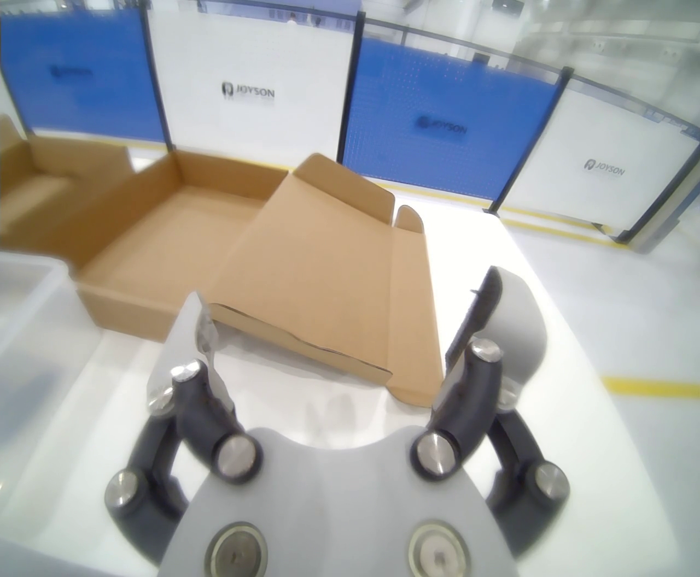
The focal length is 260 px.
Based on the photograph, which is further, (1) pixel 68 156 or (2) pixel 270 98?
(2) pixel 270 98

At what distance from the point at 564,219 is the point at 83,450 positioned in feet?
11.394

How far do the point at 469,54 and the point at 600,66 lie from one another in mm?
1015

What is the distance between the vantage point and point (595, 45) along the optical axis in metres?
1.617

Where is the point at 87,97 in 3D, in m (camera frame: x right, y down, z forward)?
(-2.137, -1.554, 2.033)

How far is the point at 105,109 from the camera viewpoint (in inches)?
82.93

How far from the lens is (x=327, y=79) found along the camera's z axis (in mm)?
1871

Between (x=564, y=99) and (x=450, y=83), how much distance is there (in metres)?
0.902

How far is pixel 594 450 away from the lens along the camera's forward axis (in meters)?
0.259

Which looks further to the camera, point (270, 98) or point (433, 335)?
point (270, 98)

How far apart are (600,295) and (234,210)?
8.459 ft

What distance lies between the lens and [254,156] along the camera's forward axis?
2.343 metres

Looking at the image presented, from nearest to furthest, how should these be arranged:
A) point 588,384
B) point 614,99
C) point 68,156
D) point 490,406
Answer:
1. point 490,406
2. point 588,384
3. point 68,156
4. point 614,99

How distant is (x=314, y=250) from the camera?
34.7cm

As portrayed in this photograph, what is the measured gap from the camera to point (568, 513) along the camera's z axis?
21.7 centimetres

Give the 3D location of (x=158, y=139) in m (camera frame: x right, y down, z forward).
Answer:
(-1.634, -1.268, 2.280)

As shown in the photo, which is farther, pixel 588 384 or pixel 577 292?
pixel 577 292

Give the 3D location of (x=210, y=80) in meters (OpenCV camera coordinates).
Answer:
(-0.992, -1.529, 1.920)

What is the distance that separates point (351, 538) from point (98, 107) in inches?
129.98

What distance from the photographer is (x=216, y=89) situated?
77.55 inches

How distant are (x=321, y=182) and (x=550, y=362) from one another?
43.4 cm

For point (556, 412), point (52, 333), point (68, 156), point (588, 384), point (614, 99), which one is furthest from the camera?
point (614, 99)

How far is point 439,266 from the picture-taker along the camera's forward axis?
0.438 m
